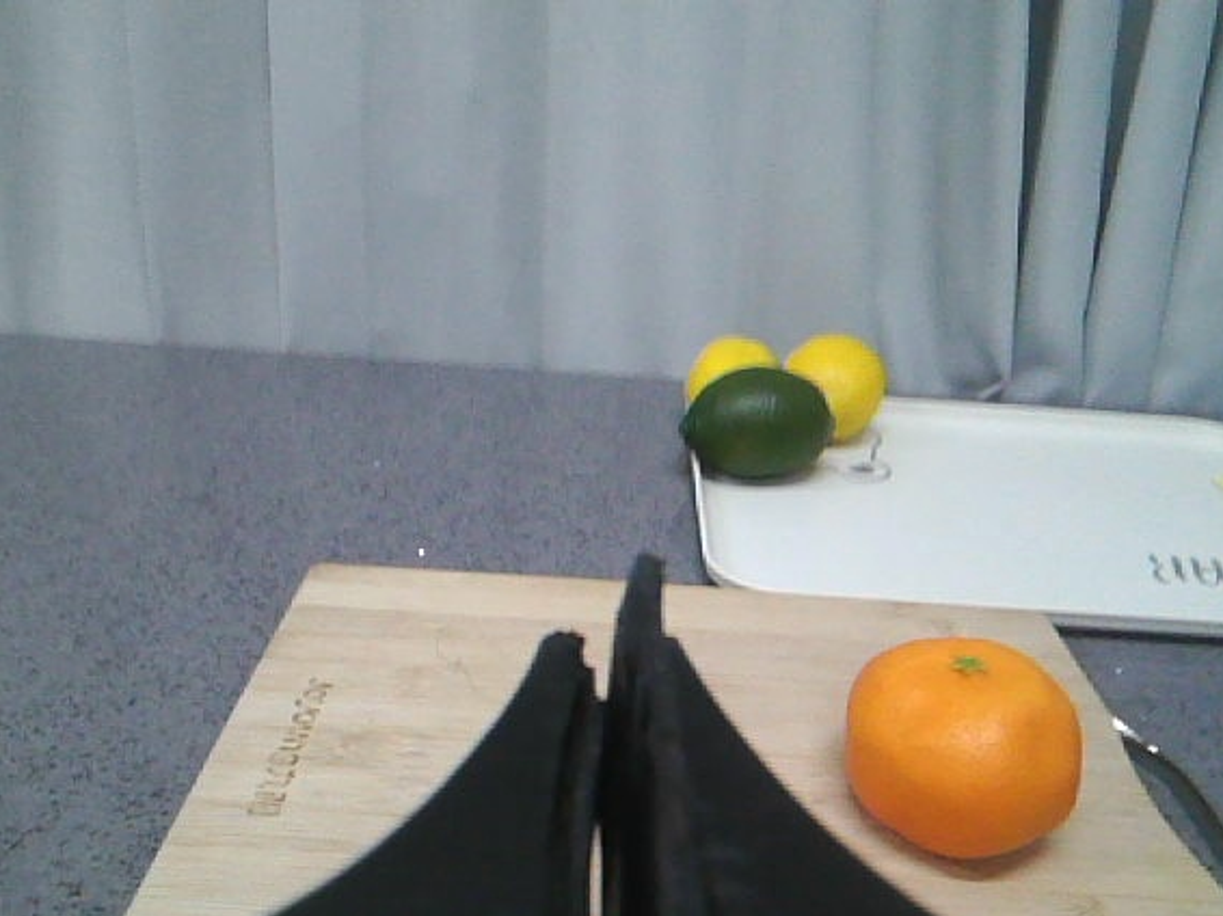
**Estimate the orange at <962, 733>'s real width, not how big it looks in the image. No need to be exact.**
About 0.07 m.

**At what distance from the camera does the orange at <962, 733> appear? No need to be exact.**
About 0.32 m.

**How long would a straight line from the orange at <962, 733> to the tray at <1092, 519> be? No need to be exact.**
About 0.33 m.

